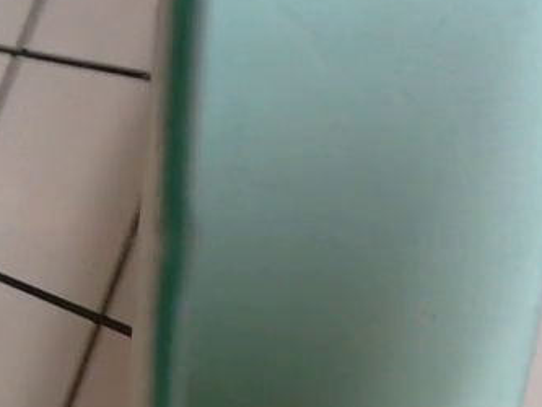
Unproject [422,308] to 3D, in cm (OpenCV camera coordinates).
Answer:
(1.5, 1.0, 6.1)

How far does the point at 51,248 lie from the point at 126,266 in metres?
0.040

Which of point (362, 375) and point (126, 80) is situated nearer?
point (362, 375)

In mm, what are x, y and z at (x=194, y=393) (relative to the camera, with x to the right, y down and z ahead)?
(-7, 18, 59)

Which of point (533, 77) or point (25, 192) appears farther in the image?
point (25, 192)

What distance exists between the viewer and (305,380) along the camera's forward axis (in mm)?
60

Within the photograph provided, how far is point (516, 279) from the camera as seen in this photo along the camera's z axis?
0.203ft

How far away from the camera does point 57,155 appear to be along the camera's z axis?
0.927ft

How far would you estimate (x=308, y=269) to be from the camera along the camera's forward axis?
0.060 metres

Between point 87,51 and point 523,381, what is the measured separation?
0.268m

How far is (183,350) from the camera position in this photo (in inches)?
2.33

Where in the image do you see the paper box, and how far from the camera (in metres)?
(360,259), 0.060 metres

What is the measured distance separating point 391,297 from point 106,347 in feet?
0.666

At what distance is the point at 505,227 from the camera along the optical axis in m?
0.061

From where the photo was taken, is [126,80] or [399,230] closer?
[399,230]

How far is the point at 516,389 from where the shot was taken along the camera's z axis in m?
0.063

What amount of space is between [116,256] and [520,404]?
0.687 ft

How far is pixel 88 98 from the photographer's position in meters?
0.285
